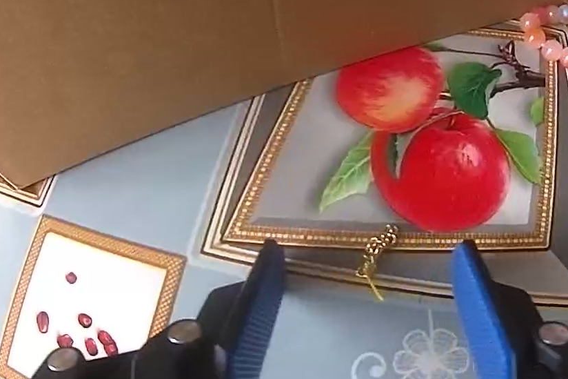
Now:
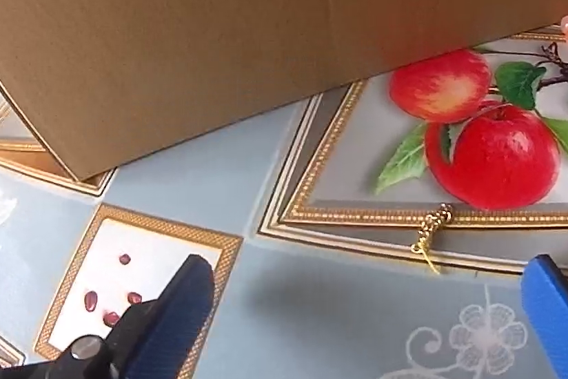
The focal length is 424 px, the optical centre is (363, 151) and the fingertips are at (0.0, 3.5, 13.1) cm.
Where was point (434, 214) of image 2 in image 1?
[379, 235]
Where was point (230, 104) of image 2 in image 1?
[170, 106]
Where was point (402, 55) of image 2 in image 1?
[350, 53]
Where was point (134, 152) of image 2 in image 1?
[72, 157]
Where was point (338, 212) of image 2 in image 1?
[281, 231]
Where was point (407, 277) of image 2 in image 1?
[351, 301]
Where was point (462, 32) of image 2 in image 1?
[415, 31]
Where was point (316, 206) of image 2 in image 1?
[259, 224]
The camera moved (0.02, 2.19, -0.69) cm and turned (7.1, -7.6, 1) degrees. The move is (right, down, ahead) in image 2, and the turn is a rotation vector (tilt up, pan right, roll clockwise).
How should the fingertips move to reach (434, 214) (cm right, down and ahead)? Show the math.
In image 1: (379, 235)
Lens distortion: small
Without the rotation = (379, 235) rotated by (-7.1, 7.6, -1) degrees = (440, 292)
Parallax in y = 292 − 214 = 78 px
Pixels from centre = 292 − 151 = 141 px
Depth = (focal length × move down − pixels from centre × move ahead) ÷ parallax = (424 × 2.19 − 141 × (-0.69)) ÷ 78 = (928.56 − (-97.29)) ÷ 78 = 1025.85 ÷ 78 = 13.2 cm
Right of the camera = (x − centre x) × depth ÷ focal length = (434 − 363) × 13.2 ÷ 424 = 2.2 cm
Down from the camera = (y − centre y) × depth ÷ focal length = (214 − 151) × 13.2 ÷ 424 = 2.0 cm
Offset = (right, down, depth) − fingertips = (2.2, 2.0, 13.2) − (0.0, 3.5, 13.1) = (2.2, -1.5, 0.1) cm
Is that point where the fingertips would close? maybe
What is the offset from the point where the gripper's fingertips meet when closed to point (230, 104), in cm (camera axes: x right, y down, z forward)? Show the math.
In image 1: (170, 106)
Lens distortion: large, but it mostly cancels out here
Without the rotation = (170, 106) rotated by (-7.1, 7.6, -1) degrees = (235, 162)
Parallax in y = 162 − 104 = 58 px
Pixels from centre = 162 − 151 = 11 px
Depth = (focal length × move down − pixels from centre × move ahead) ÷ parallax = (424 × 2.19 − 11 × (-0.69)) ÷ 58 = (928.56 − (-7.59)) ÷ 58 = 936.15 ÷ 58 = 16.1 cm
Right of the camera ≈ -5.3 cm
Down from the camera ≈ -1.9 cm
Offset = (right, down, depth) − fingertips = (-5.3, -1.9, 16.1) − (0.0, 3.5, 13.1) = (-5.3, -5.4, 3.0) cm
Is that point where the fingertips would close? no
